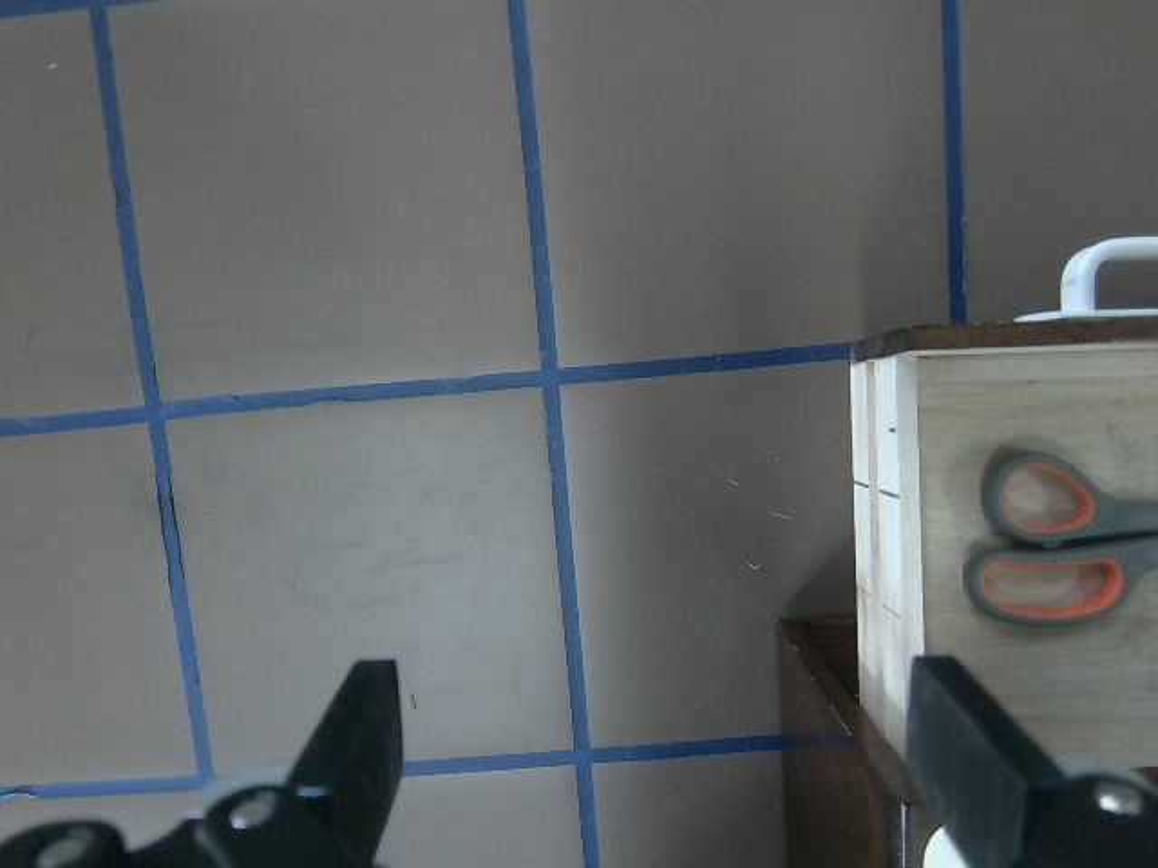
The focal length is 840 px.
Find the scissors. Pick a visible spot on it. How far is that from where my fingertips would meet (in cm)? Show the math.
Where the fingertips would meet: at (648, 737), depth ≈ 16.0 cm
Scissors: at (1095, 541), depth ≈ 36.3 cm
Forward = object depth − fingertip depth = 36.3 − 16.0 = 20.3 cm
Right of the fingertips ≈ 20.9 cm
Down from the fingertips ≈ -1.1 cm
Straight-line distance = √(forward² + right² + down²) = √(20.3² + 20.9² + (-1.1)²) = 29.2 cm
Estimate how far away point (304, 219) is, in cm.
50.3
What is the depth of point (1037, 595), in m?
0.363
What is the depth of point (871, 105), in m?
0.489
